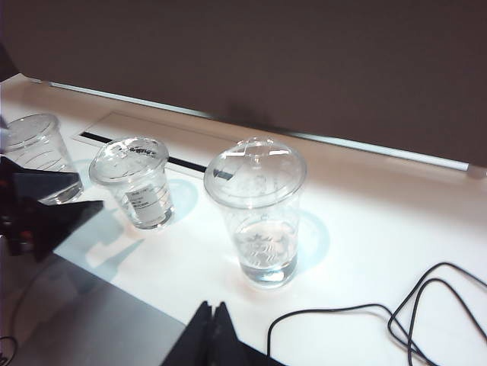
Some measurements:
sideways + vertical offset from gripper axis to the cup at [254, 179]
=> 1.1cm to the right, then 7.7cm down
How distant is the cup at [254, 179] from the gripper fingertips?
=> ~21.5cm
